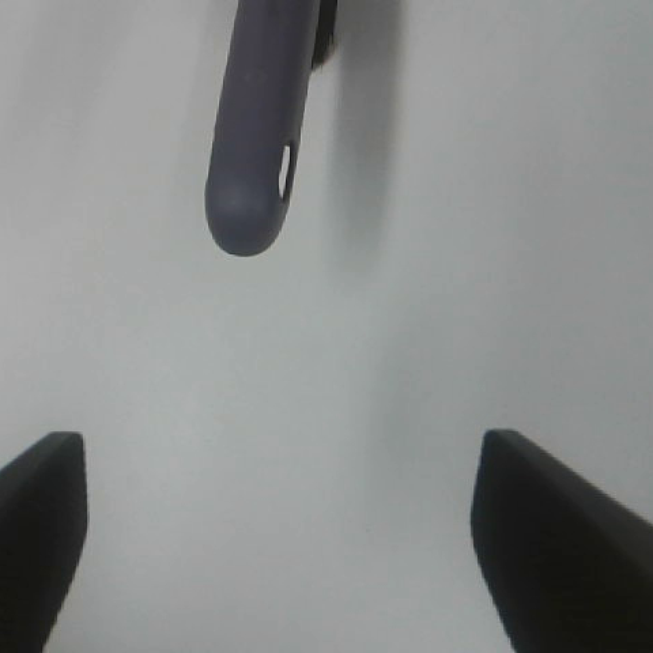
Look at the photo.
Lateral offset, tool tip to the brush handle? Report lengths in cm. left: 0.3 cm
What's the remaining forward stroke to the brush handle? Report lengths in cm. 13.5 cm
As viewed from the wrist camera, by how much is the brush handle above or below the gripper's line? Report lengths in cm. up: 5.3 cm
